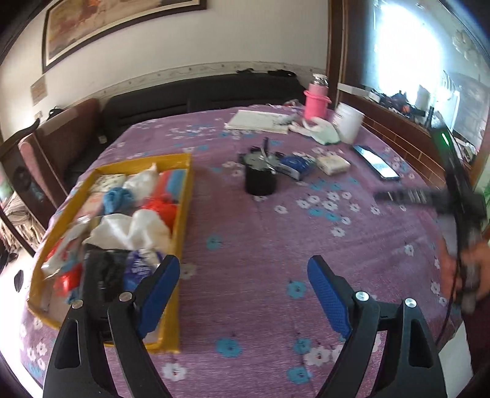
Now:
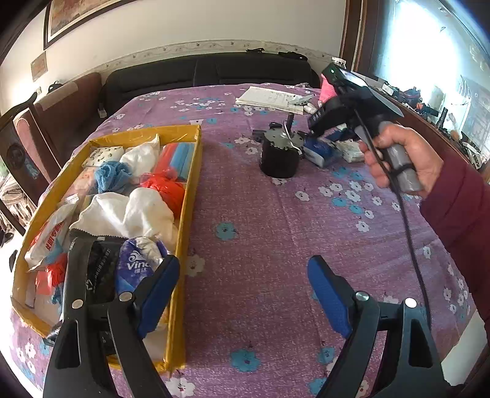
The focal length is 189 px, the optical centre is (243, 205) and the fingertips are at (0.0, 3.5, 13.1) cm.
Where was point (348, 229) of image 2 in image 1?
[323, 235]
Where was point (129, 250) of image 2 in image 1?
[133, 259]
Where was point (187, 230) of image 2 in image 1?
[181, 243]
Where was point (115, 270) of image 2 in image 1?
[123, 274]
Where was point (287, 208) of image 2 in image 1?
[267, 220]
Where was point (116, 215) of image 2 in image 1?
[122, 232]
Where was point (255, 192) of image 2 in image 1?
[239, 208]
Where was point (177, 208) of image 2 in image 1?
[172, 225]
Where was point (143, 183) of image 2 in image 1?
[144, 206]
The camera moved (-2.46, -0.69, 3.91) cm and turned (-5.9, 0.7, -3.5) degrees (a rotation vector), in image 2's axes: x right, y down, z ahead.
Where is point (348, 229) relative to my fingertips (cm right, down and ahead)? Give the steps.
Match in image 1: (323, 235)
Lens distortion: too large to triangulate
Depth by eye: about 20.8 cm
Right of the camera: about 13.0 cm
Down from the camera: about 2.9 cm
Offset = (right, down, depth) - fingertips = (13.0, 2.9, 20.8) - (0.0, 3.5, 13.1) = (13.0, -0.6, 7.7) cm
Is that point where the fingertips would close? no
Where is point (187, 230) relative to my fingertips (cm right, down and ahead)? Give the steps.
Match in image 1: (181, 243)
Lens distortion: too large to triangulate
Depth by eye: about 17.1 cm
Right of the camera: about -5.3 cm
Down from the camera: about 2.3 cm
Offset = (right, down, depth) - fingertips = (-5.3, 2.3, 17.1) - (0.0, 3.5, 13.1) = (-5.3, -1.2, 4.0) cm
Is that point where the fingertips would close? no
